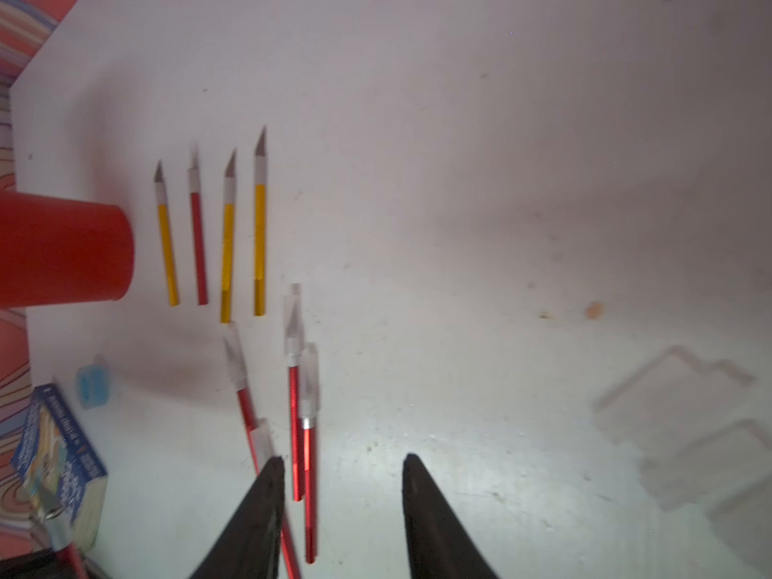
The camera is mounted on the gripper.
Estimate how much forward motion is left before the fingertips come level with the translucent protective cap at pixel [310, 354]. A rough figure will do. 13 centimeters.
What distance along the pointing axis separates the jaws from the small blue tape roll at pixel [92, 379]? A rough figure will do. 25 centimeters.
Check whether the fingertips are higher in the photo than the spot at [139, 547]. Yes.
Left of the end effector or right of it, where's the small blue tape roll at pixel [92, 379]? Left.
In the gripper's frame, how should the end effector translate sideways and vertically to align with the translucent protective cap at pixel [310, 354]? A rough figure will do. Left by 3 centimeters; down by 6 centimeters.
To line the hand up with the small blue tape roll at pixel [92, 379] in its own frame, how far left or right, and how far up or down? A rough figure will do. Left by 31 centimeters; down by 18 centimeters.
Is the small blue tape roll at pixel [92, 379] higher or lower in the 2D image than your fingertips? Higher.
